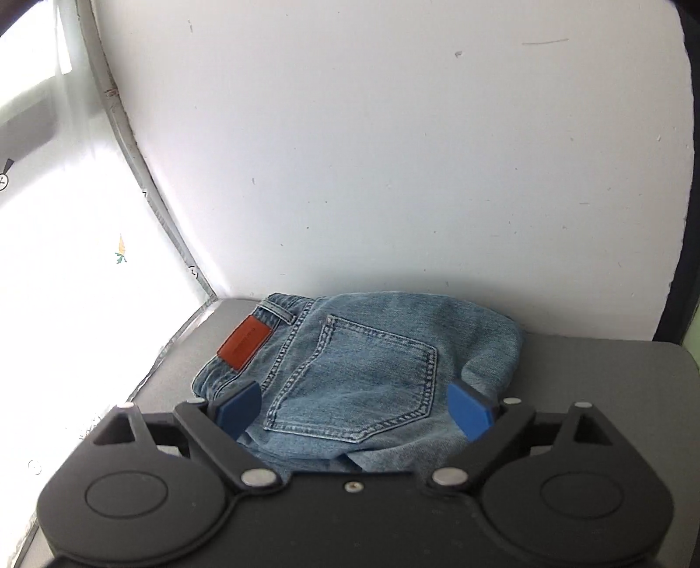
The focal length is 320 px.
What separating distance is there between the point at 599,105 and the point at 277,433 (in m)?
0.408

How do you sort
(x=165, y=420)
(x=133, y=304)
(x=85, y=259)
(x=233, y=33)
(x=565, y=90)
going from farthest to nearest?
1. (x=133, y=304)
2. (x=85, y=259)
3. (x=233, y=33)
4. (x=565, y=90)
5. (x=165, y=420)

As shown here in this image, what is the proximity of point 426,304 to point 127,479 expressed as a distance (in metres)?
0.341

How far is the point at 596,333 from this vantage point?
29.5 centimetres

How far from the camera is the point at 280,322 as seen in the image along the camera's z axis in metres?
0.427

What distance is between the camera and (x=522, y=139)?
0.221 metres

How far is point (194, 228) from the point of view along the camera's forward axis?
1.682ft

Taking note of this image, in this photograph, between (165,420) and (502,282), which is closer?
(165,420)

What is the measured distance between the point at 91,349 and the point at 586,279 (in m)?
0.705

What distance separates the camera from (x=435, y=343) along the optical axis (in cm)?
31.9

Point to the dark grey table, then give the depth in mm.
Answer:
[604,393], 213 mm

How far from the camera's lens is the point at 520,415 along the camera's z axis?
7.8 cm

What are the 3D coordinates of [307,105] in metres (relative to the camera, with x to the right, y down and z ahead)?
(-0.048, -0.200, 0.286)

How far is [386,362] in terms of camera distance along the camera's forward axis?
322 millimetres

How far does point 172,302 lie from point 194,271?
0.242ft

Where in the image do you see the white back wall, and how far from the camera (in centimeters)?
[394, 153], 28.6 centimeters

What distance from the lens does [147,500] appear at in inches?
1.62

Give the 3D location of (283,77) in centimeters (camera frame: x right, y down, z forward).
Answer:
(-7.4, -23.2, 27.4)

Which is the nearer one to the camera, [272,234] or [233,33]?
[233,33]
